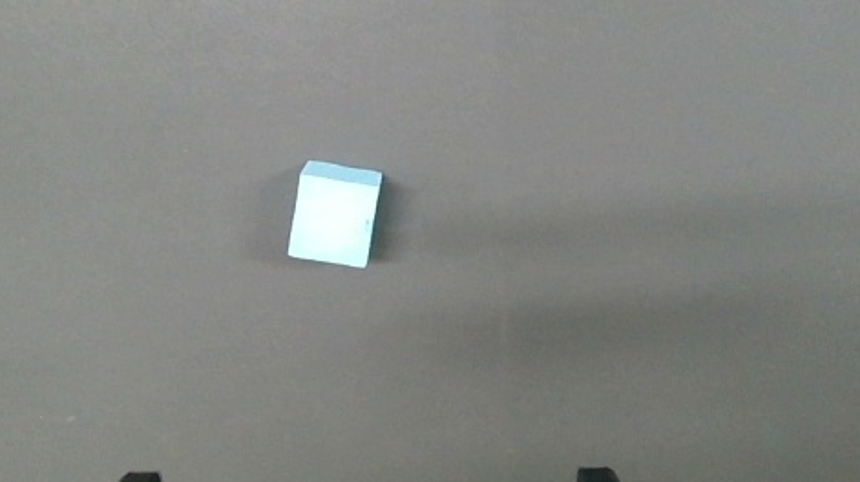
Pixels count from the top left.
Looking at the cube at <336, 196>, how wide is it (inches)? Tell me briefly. From the image, the width of the cube at <336, 196> is estimated at 2.2 inches.
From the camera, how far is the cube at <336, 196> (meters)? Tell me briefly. The estimated depth of the cube at <336, 196> from the camera is 0.508 meters.
